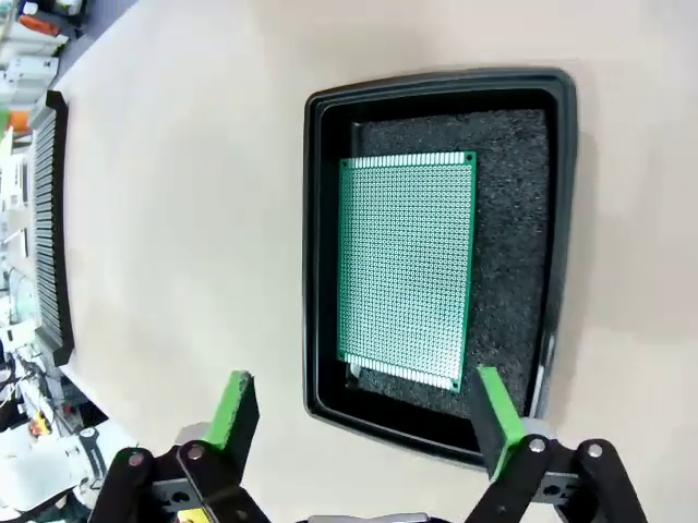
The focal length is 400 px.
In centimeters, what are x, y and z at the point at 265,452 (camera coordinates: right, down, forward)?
(-7.4, 15.8, 31.0)

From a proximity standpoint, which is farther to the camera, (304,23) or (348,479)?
(348,479)

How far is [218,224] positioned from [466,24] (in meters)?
0.231

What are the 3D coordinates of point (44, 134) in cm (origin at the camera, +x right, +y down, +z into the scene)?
(-57.4, -25.4, 54.2)

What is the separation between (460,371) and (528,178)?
101mm

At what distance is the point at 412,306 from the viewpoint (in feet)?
0.671

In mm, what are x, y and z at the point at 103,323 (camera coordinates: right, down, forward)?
(-349, 74, 474)

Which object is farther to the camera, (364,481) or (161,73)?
(161,73)

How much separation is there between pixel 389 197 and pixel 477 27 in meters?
0.107

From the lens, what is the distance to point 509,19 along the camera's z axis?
0.539 ft

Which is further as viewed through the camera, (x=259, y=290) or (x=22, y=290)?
(x=22, y=290)

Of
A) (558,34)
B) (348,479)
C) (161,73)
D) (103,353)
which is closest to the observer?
(558,34)

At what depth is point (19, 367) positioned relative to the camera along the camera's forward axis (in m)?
1.686

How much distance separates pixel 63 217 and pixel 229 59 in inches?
18.84

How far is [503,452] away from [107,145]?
1.706 ft

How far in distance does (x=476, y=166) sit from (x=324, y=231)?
0.088 metres

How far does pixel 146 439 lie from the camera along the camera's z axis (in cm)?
45.3

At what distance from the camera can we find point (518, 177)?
6.58 inches

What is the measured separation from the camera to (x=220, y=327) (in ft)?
1.040

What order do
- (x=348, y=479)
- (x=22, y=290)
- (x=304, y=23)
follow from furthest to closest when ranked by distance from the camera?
(x=22, y=290), (x=348, y=479), (x=304, y=23)

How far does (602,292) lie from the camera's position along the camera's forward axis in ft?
0.527

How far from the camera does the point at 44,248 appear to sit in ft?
1.867

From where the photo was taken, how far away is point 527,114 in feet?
0.525
